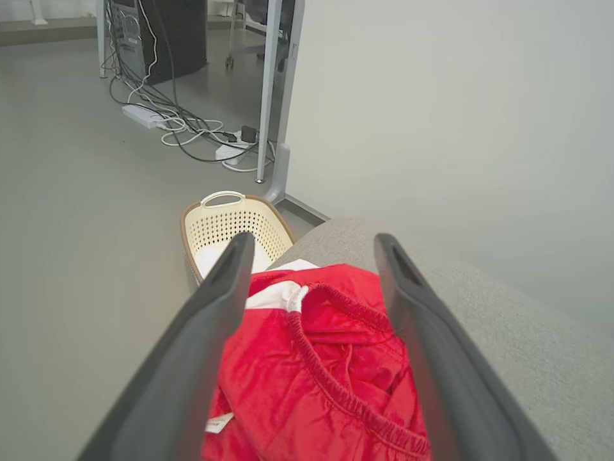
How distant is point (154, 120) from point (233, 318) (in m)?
1.333

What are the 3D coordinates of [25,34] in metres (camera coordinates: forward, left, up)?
(1.408, 1.300, 0.905)

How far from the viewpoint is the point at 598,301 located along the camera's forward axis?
63.8 centimetres

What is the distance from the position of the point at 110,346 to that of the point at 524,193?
2.870 ft

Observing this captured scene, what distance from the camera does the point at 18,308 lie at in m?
0.630

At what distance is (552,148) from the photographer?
555 millimetres

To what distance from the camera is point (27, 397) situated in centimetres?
52.1

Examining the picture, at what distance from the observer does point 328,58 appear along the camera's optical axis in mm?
716

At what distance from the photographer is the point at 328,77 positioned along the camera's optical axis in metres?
0.740

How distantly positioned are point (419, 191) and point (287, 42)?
1.687 ft

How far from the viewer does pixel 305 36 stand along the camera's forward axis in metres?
0.719

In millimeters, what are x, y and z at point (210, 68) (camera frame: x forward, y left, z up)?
(1717, 529, 898)

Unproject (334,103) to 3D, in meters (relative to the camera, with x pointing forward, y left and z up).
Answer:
(0.765, -0.071, 0.317)

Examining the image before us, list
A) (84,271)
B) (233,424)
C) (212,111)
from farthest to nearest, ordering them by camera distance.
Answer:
(212,111), (84,271), (233,424)

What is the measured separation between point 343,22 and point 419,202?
44.8cm

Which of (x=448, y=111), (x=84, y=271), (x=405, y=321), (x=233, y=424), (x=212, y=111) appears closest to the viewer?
(x=405, y=321)

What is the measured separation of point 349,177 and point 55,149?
0.930 metres

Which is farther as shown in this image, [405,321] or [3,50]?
[3,50]

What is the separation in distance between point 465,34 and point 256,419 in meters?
0.678

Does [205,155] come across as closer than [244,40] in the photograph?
Yes

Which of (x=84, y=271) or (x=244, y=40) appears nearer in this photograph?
(x=84, y=271)

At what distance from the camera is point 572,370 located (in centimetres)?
33.6

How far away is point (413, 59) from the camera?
2.020ft
